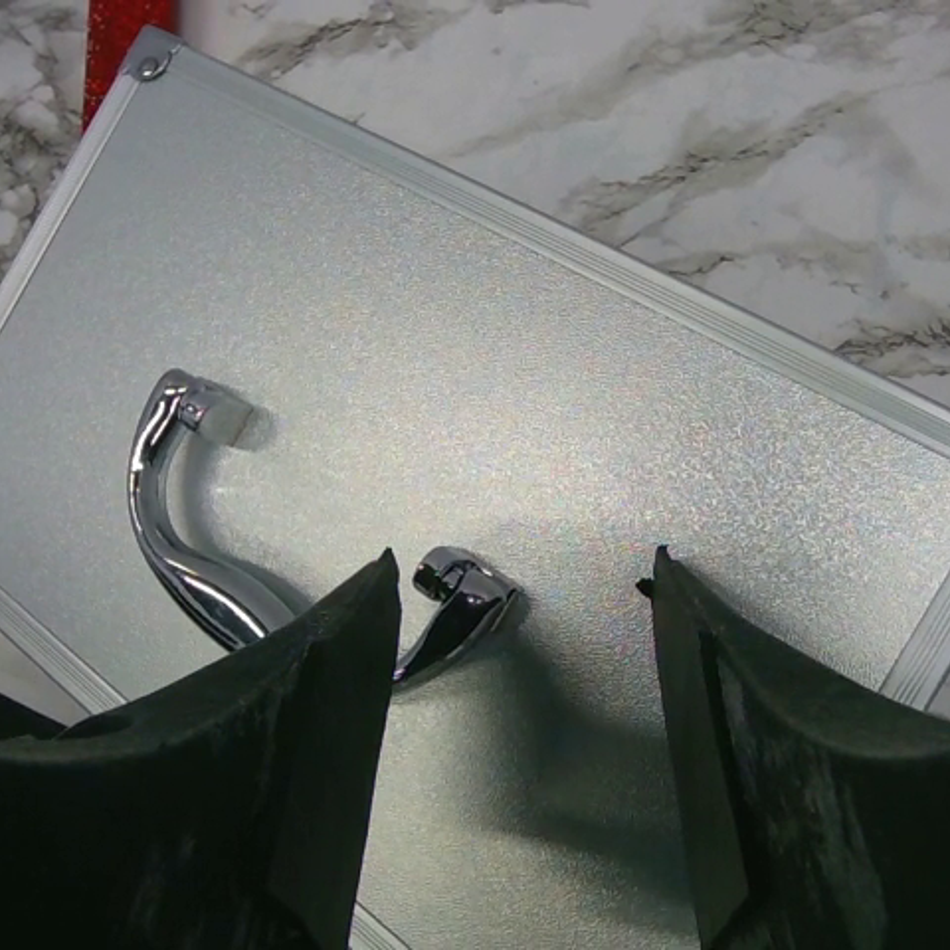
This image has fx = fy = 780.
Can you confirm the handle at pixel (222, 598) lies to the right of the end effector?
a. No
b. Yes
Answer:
a. No
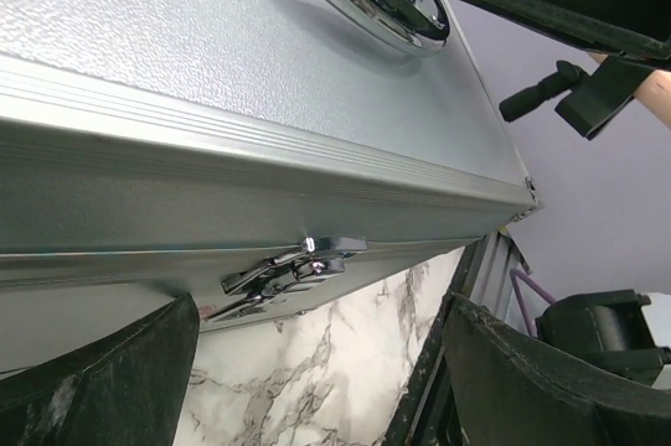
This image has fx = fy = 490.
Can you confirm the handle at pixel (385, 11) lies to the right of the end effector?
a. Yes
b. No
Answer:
a. Yes
